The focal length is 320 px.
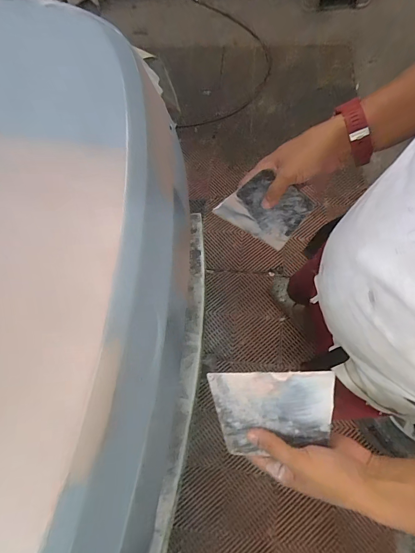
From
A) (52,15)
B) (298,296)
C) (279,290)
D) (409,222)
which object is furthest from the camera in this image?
(279,290)

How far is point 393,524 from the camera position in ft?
0.984

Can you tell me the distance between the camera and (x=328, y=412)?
355 mm

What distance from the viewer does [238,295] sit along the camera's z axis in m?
1.457

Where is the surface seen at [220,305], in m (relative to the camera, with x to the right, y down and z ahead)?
(0.058, 0.129, 1.440)

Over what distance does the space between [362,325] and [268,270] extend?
1.129 metres

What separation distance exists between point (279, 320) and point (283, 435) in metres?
1.053

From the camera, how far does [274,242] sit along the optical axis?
53.1 centimetres

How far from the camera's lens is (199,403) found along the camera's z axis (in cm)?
127.8

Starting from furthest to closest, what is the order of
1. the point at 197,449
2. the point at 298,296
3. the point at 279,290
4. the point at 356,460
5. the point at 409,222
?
the point at 279,290 > the point at 197,449 > the point at 298,296 > the point at 356,460 > the point at 409,222

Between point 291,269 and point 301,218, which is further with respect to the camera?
point 291,269

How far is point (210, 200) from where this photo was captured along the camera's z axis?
1.651 metres

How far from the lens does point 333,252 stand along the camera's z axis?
0.399 metres

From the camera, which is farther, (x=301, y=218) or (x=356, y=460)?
(x=301, y=218)

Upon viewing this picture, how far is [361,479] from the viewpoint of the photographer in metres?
0.325

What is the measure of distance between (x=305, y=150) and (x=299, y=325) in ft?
3.565

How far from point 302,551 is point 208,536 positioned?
0.333 m

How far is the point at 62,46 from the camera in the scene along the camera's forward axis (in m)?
0.613

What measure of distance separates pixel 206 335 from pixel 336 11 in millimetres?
2245

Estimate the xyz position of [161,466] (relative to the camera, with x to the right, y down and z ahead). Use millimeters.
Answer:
(-118, 481, 804)

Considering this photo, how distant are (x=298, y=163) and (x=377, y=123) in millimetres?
97

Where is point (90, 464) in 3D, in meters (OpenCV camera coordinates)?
(-0.121, 0.194, 0.327)
